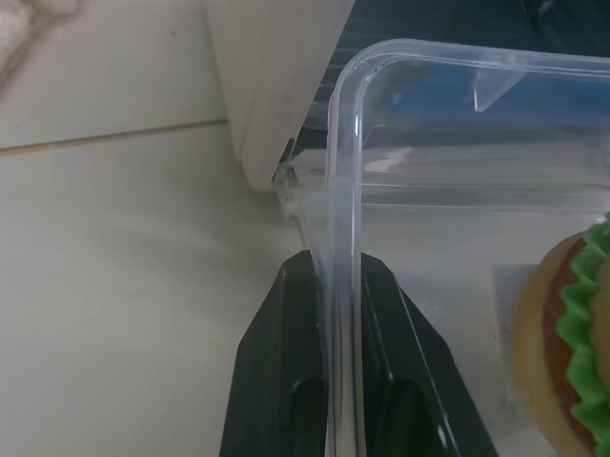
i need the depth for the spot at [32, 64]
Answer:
20.1 cm.
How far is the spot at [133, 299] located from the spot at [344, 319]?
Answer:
12.6 cm.
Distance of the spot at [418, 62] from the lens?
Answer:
9.6 cm.
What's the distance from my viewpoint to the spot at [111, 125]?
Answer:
20.3 cm.
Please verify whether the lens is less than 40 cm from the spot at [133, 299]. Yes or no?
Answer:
Yes.
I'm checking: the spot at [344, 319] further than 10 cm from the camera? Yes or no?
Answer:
No.
